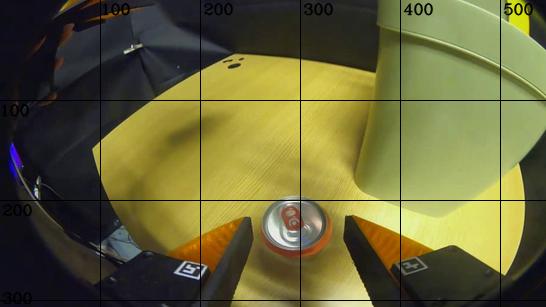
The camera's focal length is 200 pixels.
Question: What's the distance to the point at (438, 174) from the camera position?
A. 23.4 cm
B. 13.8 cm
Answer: B.

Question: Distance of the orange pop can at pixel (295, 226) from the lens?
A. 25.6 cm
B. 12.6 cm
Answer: B.

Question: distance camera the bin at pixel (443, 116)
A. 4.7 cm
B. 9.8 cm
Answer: B.

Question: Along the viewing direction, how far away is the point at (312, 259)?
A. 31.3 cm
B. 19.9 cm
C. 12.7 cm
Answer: B.

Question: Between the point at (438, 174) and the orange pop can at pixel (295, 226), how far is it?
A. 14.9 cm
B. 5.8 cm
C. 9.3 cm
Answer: A.

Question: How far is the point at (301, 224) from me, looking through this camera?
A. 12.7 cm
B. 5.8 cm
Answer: A.

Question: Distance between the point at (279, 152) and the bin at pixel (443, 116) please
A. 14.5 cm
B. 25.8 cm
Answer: B.

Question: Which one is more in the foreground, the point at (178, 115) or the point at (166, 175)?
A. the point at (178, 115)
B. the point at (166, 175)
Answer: B.

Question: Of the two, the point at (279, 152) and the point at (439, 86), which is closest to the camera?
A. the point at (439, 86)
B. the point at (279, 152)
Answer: A.

